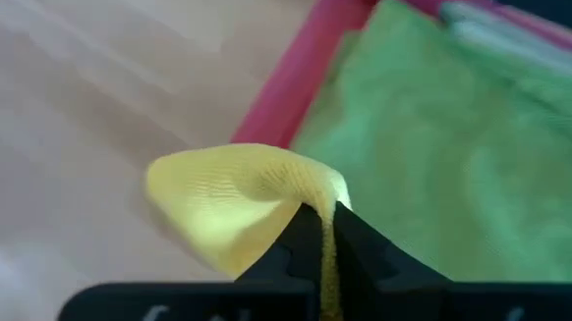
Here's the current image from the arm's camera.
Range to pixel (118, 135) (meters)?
approx. 0.351 m
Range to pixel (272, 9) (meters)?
approx. 0.300 m
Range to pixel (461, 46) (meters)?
approx. 0.190 m
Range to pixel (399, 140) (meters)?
approx. 0.207 m
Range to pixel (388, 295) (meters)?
approx. 0.053 m
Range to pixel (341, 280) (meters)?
approx. 0.083 m
